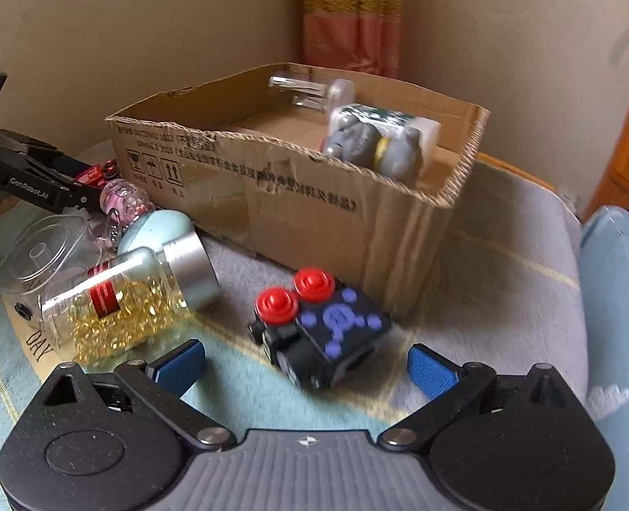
What's the 3D distance the spot at pixel (409, 43) to the spot at pixel (376, 343)? Use a full sentence.
Answer: Measured in 3D, the distance from the spot at pixel (409, 43) to the spot at pixel (376, 343) is 101 cm.
What's the 3D distance the spot at pixel (565, 208) to the spot at pixel (286, 303)? Use a full sentence.
Answer: Measured in 3D, the distance from the spot at pixel (565, 208) to the spot at pixel (286, 303) is 35 cm.
What's the 3D distance the spot at pixel (509, 341) to the spot at pixel (534, 327)? Use a full sentence.
Answer: Measured in 3D, the distance from the spot at pixel (509, 341) to the spot at pixel (534, 327) is 3 cm.
Distance of the spot at pixel (509, 341) from the lens? Use a full sentence.
Answer: The range from the camera to the spot at pixel (509, 341) is 16 cm.
Okay, the spot at pixel (565, 208) versus the spot at pixel (413, 306): which one's closer to the camera? Use a full sentence.
Answer: Of the spot at pixel (565, 208) and the spot at pixel (413, 306), the camera is closer to the spot at pixel (413, 306).
Tell me how far into the scene the spot at pixel (376, 343) sits, measured from the camera. Use a full sentence.
Answer: The depth at the spot at pixel (376, 343) is 13 cm.
What's the depth to the spot at pixel (409, 43)? Use a full sentence.
Answer: Measured from the camera, the spot at pixel (409, 43) is 80 cm away.
